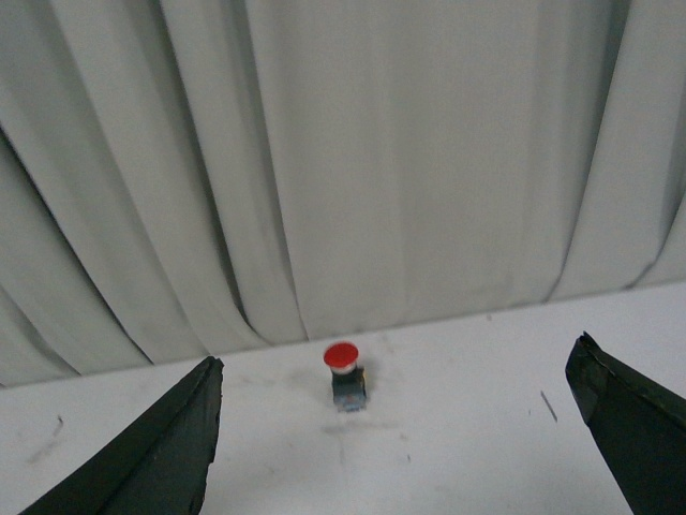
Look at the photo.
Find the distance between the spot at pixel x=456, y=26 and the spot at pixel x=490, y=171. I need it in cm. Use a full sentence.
The Euclidean distance from the spot at pixel x=456, y=26 to the spot at pixel x=490, y=171 measures 14.6 centimeters.
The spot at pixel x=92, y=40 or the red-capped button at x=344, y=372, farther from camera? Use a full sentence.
In this photo, of the spot at pixel x=92, y=40 and the red-capped button at x=344, y=372, the more distant one is the red-capped button at x=344, y=372.
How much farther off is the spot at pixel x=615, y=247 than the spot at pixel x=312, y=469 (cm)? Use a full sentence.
The depth of the spot at pixel x=615, y=247 exceeds that of the spot at pixel x=312, y=469 by 8.7 centimeters.
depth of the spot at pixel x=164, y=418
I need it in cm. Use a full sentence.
The camera's distance to the spot at pixel x=164, y=418 comes out to 7.6 centimeters.
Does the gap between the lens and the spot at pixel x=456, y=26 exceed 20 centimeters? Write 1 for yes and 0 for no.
1
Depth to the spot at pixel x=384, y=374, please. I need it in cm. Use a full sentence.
The spot at pixel x=384, y=374 has a depth from the camera of 52.4 centimeters.
